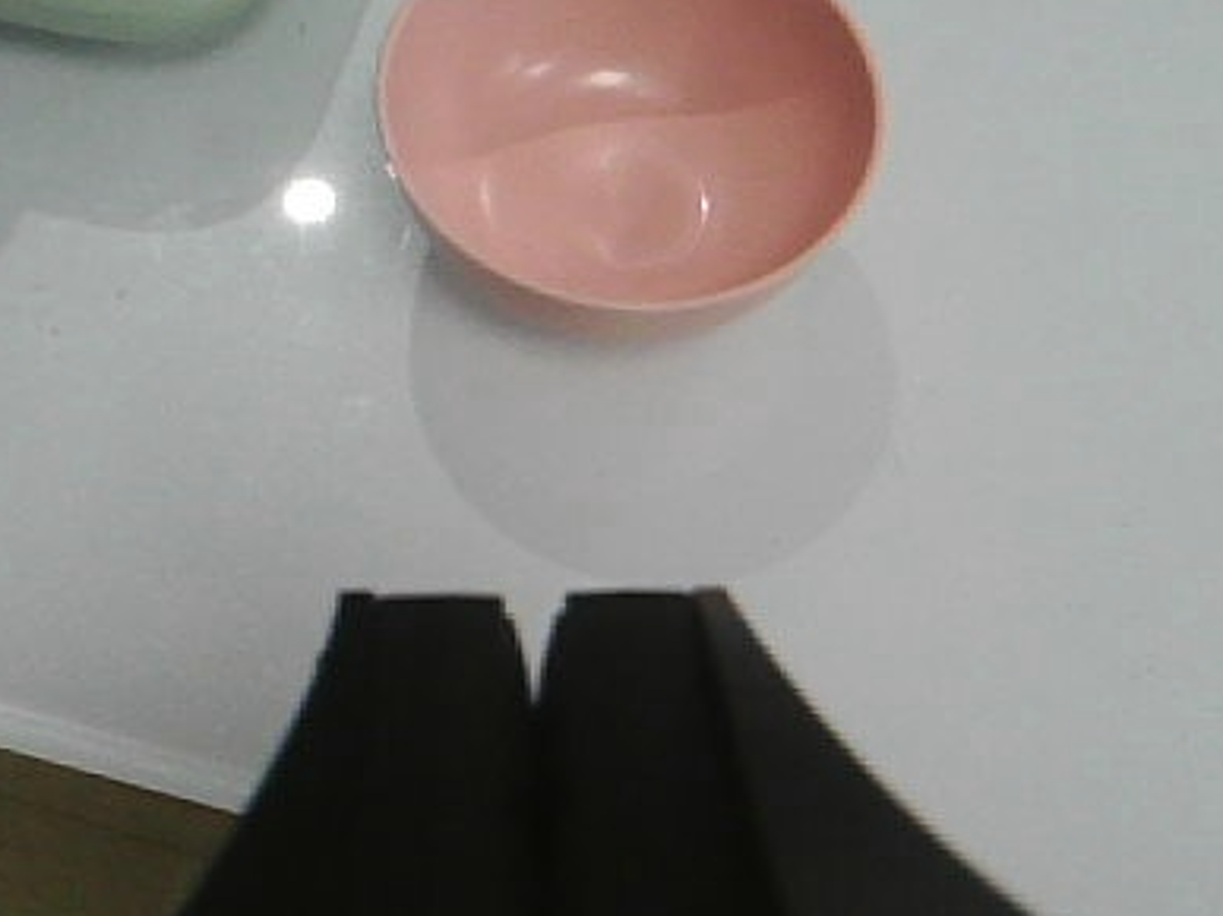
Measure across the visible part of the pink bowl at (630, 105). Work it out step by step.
Real size ≈ 13.3 cm
Opposite edges: (380, 108), (880, 108)
Size in pixels = 880 - 380 = 500 px
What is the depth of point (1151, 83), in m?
0.489
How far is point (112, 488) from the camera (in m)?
0.411
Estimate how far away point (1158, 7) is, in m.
0.505
